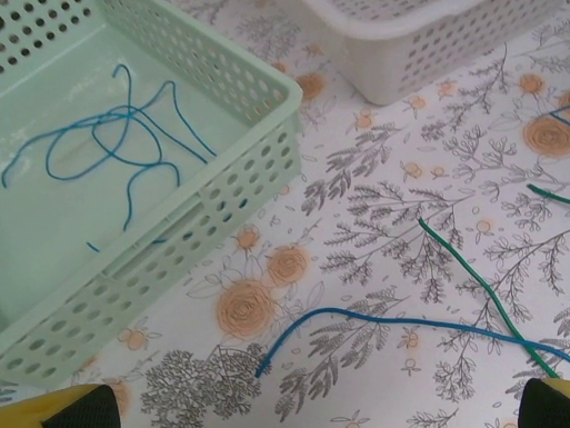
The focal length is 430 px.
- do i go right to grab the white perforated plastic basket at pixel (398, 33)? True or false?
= true
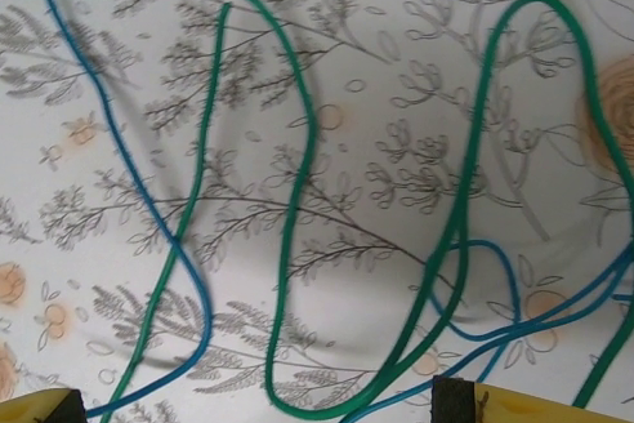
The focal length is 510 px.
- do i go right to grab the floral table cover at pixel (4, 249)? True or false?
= false
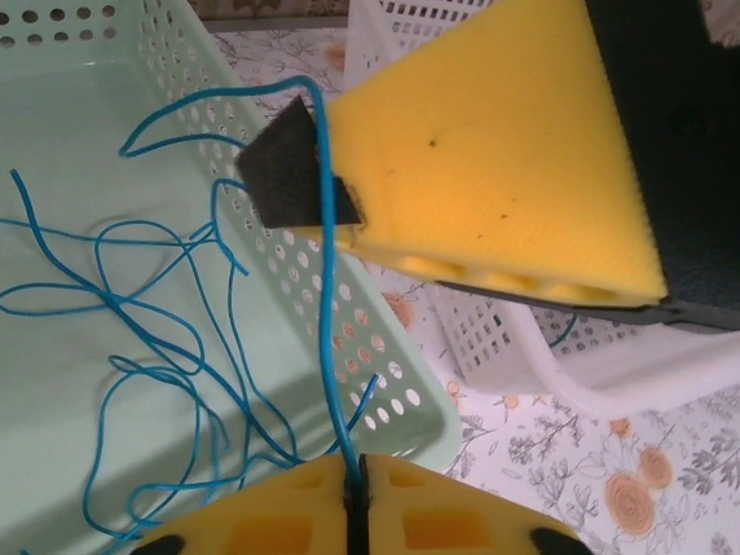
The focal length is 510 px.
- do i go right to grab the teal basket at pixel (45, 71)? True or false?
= false
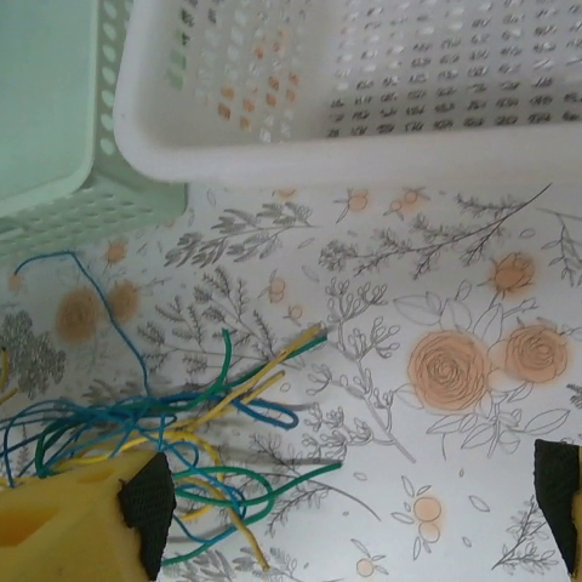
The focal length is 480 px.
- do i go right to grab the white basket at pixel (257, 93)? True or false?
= false
